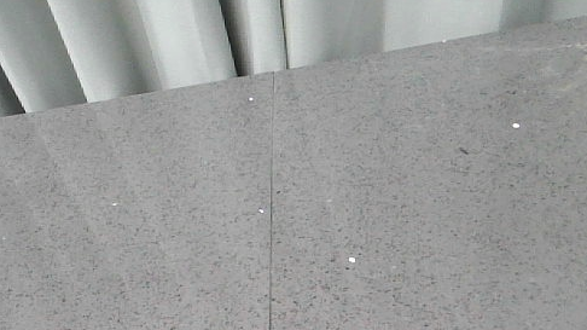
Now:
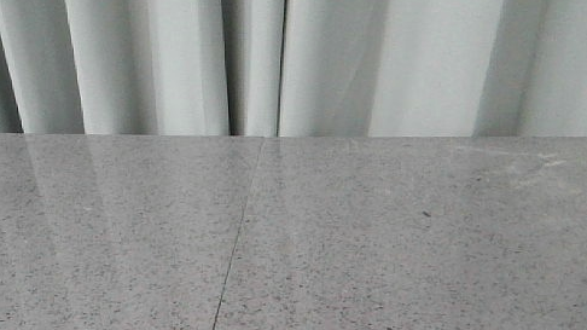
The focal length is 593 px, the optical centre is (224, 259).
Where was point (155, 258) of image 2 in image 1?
[195, 256]
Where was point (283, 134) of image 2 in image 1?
[293, 66]
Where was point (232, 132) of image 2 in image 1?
[240, 75]
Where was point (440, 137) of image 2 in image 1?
[465, 38]
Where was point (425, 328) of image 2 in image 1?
[481, 301]
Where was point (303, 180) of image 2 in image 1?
[326, 127]
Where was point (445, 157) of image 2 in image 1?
[473, 67]
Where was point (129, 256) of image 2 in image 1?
[169, 258]
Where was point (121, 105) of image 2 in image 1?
[117, 65]
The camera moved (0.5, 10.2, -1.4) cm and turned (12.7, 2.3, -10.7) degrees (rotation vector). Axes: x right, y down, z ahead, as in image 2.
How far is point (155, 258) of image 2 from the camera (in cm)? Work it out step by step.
In image 1: (195, 256)
Lens distortion: small
Corrected for the turn = (195, 256) rotated by (-12.7, -2.3, 10.7) degrees = (159, 381)
Disparity in y = 381 - 258 = 123 px
Pixels from centre = 381 - 259 = 122 px
Depth = (focal length * move down - pixels from centre * move ahead) / disparity = (593 * 10.2 - 122 * (-1.4)) / 123 = (6048.6 - (-170.8)) / 123 = 6219.4 / 123 = 50.6 cm
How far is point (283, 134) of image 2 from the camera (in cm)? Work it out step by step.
In image 1: (293, 66)
Lens distortion: small
Corrected for the turn = (293, 66) rotated by (-12.7, -2.3, 10.7) degrees = (288, 217)
Disparity in y = 217 - 134 = 83 px
Pixels from centre = 217 - 259 = -42 px
Depth = (focal length * move down - pixels from centre * move ahead) / disparity = (593 * 10.2 - (-42) * (-1.4)) / 83 = (6048.6 - 58.8) / 83 = 5989.8 / 83 = 72.2 cm
